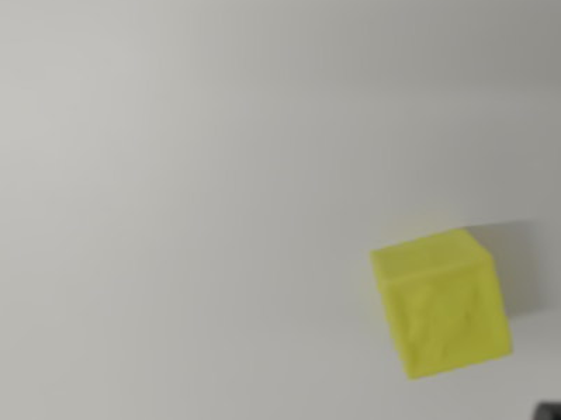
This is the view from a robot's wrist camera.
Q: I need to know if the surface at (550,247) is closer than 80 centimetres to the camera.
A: Yes
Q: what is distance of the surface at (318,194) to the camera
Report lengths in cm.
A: ~39 centimetres
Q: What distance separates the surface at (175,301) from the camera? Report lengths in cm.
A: ~41 centimetres
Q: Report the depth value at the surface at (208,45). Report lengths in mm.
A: ~374 millimetres
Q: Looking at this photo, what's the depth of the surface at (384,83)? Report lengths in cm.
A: ~38 centimetres
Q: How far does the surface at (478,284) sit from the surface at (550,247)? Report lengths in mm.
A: ~70 millimetres
